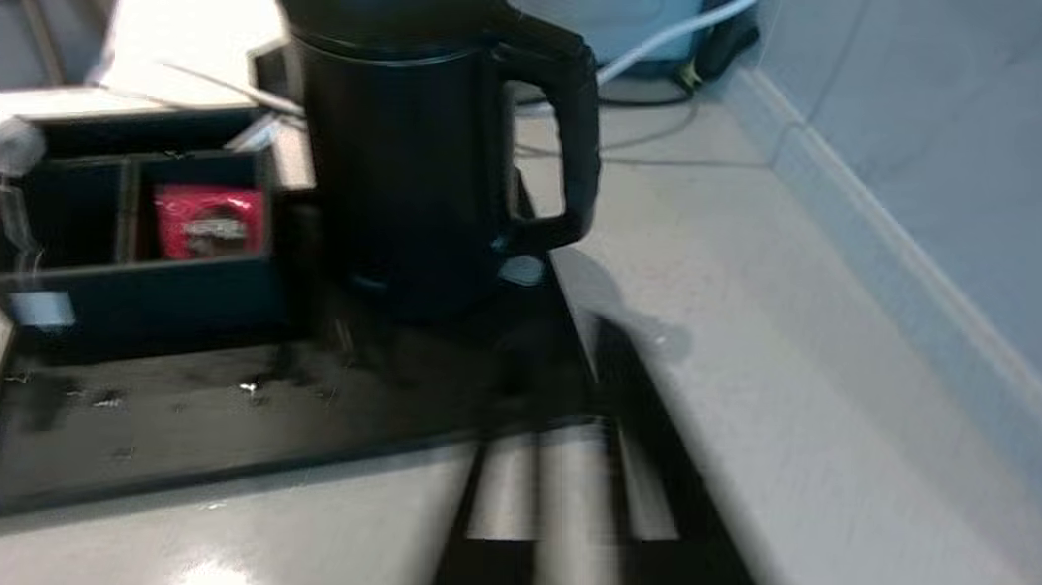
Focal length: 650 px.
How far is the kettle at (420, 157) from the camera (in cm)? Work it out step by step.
Actual size ≈ 16.0 cm
Edge pixels: (314, 162), (598, 151)
Apparent size = √((598 − 314)² + (162 − 151)²) = 284 px
Distance from the camera = focal length × actual size / apparent size = 650 × 16.0 / 284 = 36.6 cm
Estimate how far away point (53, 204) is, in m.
0.410
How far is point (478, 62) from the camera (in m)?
0.312
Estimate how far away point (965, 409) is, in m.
0.429
